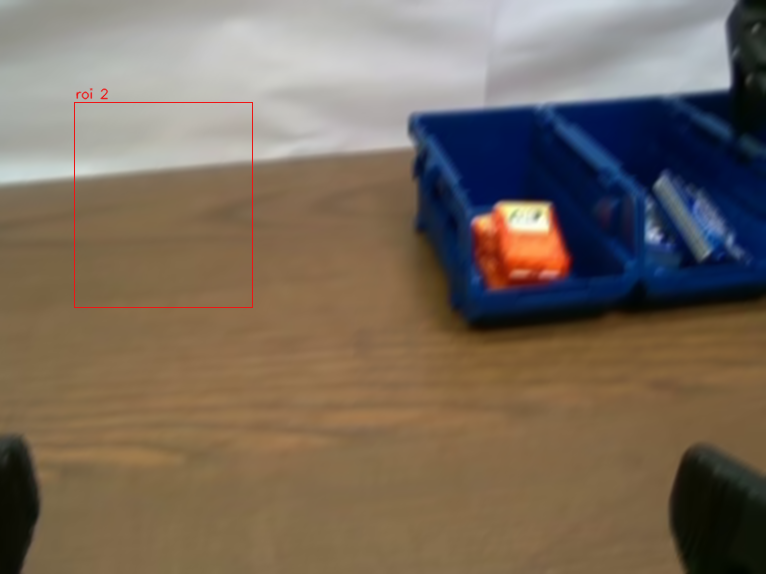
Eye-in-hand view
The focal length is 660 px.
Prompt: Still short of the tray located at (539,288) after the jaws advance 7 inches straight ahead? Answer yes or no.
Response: Yes.

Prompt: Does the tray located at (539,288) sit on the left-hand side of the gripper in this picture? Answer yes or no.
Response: No.

